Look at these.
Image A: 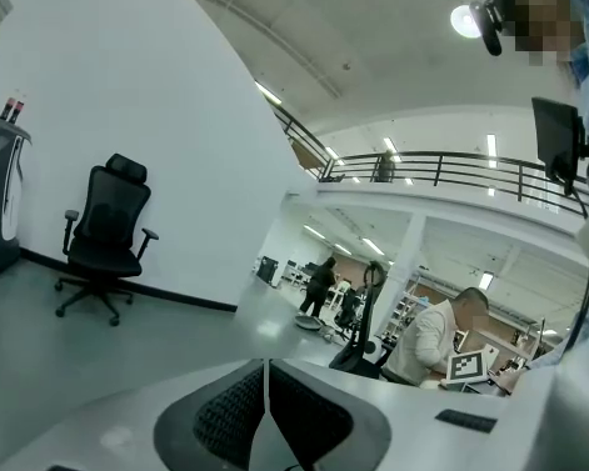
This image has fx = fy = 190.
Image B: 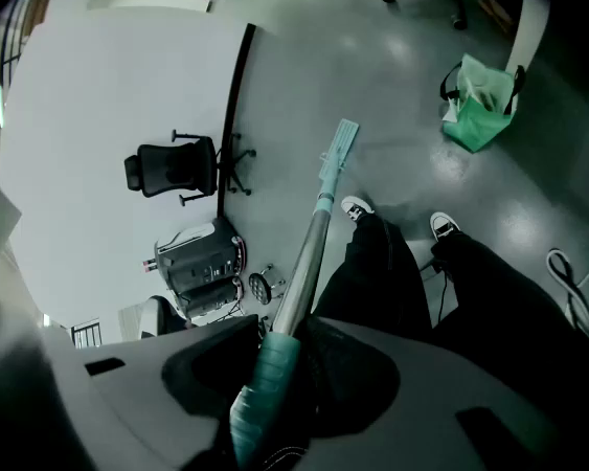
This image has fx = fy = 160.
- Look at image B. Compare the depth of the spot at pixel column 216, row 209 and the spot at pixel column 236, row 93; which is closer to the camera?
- the spot at pixel column 236, row 93
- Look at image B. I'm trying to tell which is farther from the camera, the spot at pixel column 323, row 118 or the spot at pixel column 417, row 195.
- the spot at pixel column 323, row 118
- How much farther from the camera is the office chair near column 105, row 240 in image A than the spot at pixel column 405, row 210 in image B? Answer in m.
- 0.43 m
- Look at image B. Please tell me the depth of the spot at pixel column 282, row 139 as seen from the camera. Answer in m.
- 1.07 m
